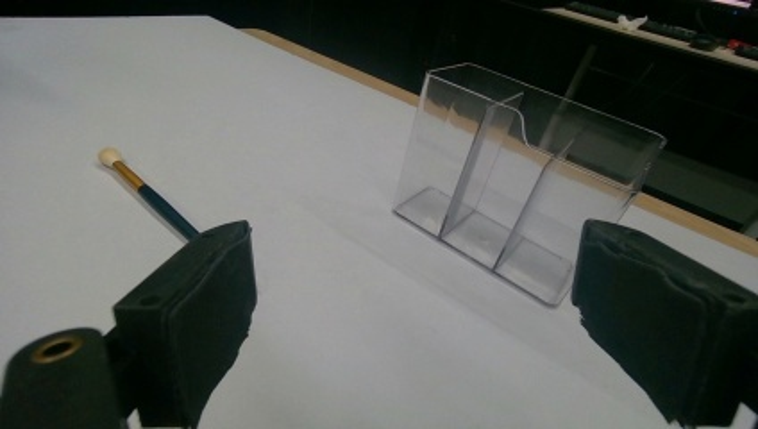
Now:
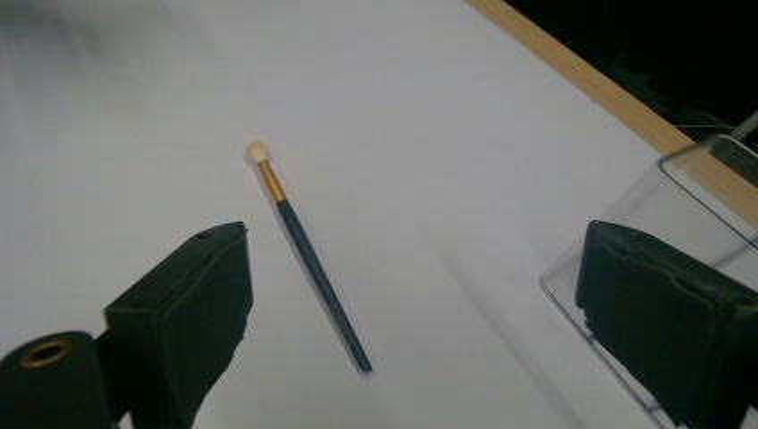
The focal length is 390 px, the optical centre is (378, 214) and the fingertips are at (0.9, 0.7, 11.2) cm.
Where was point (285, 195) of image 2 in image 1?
[145, 181]
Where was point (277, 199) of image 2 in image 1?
[138, 186]
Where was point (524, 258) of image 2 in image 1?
[375, 199]
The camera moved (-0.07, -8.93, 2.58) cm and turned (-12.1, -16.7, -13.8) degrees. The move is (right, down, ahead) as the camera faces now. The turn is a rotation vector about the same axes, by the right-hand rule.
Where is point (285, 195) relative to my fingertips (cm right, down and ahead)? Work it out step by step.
Match in image 1: (145, 181)
Lens distortion: small
Corrected for the turn = (145, 181) rotated by (12.1, 16.7, 13.8) degrees = (294, 65)
Shift in y = 65 - 195 = -130 px
Pixels from centre = 65 - 214 = -149 px
Depth = (focal length * move down - pixels from centre * move ahead) / shift = (390 * (-8.93) - (-149) * 2.58) / (-130) = (-3482.7 - (-384.42)) / (-130) = -3098.28 / (-130) = 23.8 cm
Right of the camera = (x - centre x) * depth / focal length = (285 - 378) * 23.8 / 390 = -5.7 cm
Down from the camera = (y - centre y) * depth / focal length = (195 - 214) * 23.8 / 390 = -1.2 cm
Offset = (right, down, depth) - fingertips = (-5.7, -1.2, 23.8) - (0.9, 0.7, 11.2) = (-6.6, -1.9, 12.6) cm
If I closed now, would that point be between the fingertips? no
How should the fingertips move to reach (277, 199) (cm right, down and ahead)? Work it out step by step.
Match in image 1: (138, 186)
Lens distortion: small
Corrected for the turn = (138, 186) rotated by (12.1, 16.7, 13.8) degrees = (288, 69)
Shift in y = 69 - 199 = -130 px
Pixels from centre = 69 - 214 = -145 px
Depth = (focal length * move down - pixels from centre * move ahead) / shift = (390 * (-8.93) - (-145) * 2.58) / (-130) = (-3482.7 - (-374.1)) / (-130) = -3108.6 / (-130) = 23.9 cm
Right of the camera = (x - centre x) * depth / focal length = (277 - 378) * 23.9 / 390 = -6.2 cm
Down from the camera = (y - centre y) * depth / focal length = (199 - 214) * 23.9 / 390 = -0.9 cm
Offset = (right, down, depth) - fingertips = (-6.2, -0.9, 23.9) - (0.9, 0.7, 11.2) = (-7.1, -1.6, 12.7) cm
If I closed now, would that point be between the fingertips? no
